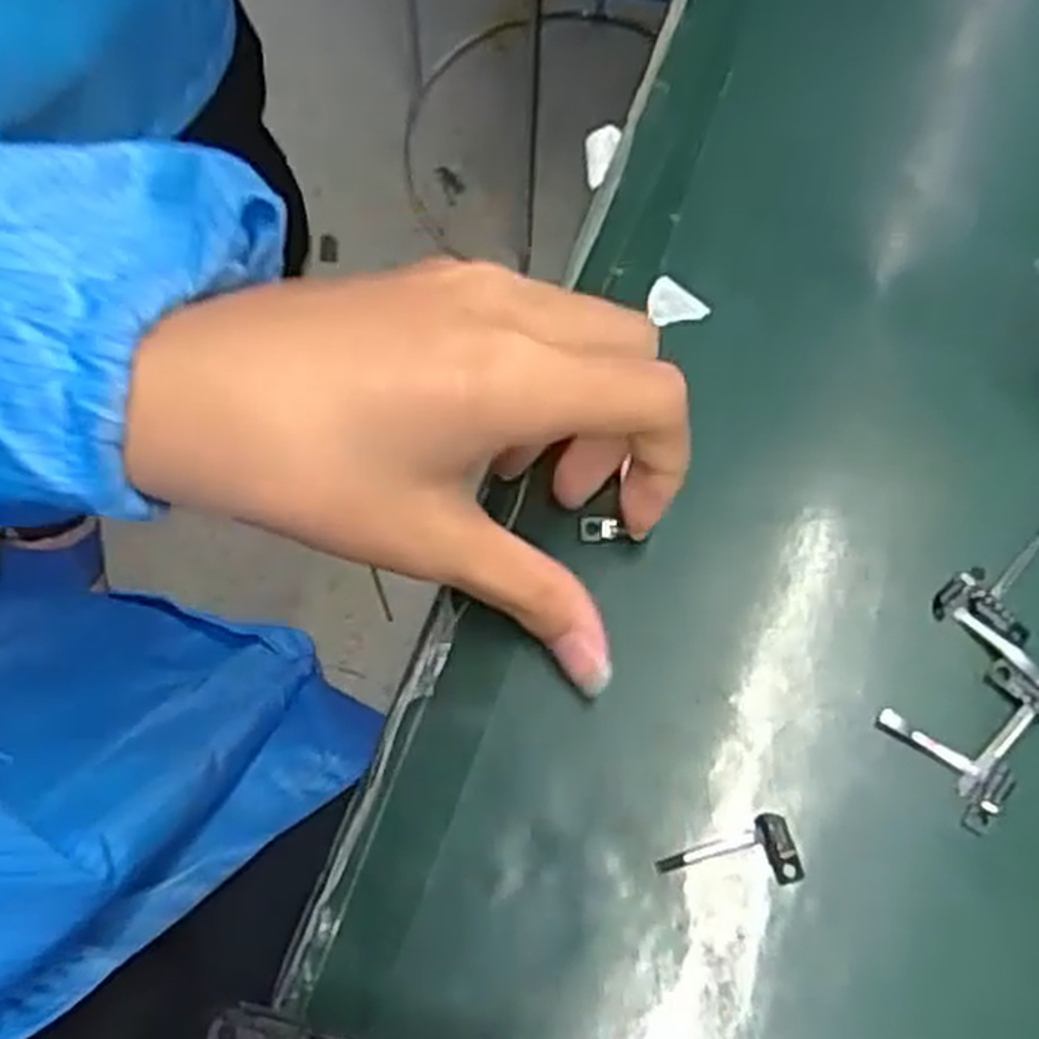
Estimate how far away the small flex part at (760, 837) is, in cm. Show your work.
Edge pixels: (657, 861), (805, 875)
Actual size ≈ 3.8 cm
Size in the image = √((805 − 657)² + (875 − 861)²) = 149 px
Focal length ≈ 1090 px
Depth = focal length × actual size / size in the image = 1090 × 3.8 / 149 = 27.8 cm
